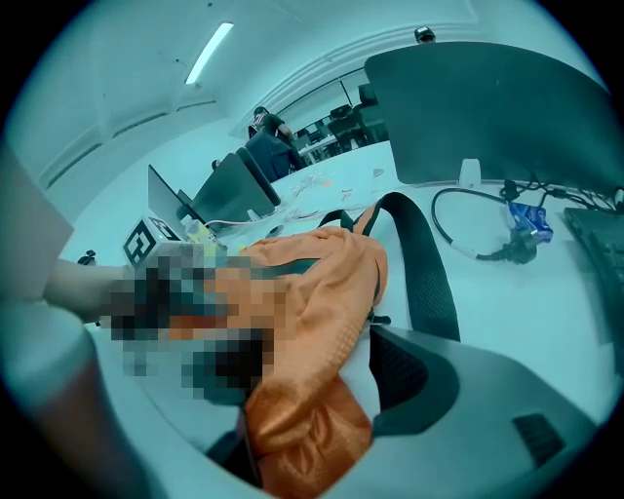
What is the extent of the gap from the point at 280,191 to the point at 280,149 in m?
0.502

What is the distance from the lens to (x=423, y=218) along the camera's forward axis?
18.2cm

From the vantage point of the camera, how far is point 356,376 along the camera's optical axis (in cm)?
11.4

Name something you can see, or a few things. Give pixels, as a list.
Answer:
- cable (443, 231)

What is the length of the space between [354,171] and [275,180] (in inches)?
33.14

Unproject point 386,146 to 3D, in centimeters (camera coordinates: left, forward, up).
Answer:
(-33.4, 55.3, 48.9)

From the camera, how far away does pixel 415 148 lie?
197 mm

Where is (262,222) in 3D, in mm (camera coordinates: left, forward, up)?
(186, 511, 108)

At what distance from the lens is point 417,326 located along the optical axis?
0.116m

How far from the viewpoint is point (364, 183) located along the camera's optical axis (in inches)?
13.90

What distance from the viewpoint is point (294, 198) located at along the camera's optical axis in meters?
0.506

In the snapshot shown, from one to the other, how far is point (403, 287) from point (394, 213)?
0.410ft

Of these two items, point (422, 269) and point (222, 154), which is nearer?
point (422, 269)

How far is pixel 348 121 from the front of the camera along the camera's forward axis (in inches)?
66.35

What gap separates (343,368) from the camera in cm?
12.4

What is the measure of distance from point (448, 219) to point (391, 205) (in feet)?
0.308

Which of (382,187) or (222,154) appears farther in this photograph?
(222,154)

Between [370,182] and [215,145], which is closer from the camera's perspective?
[370,182]
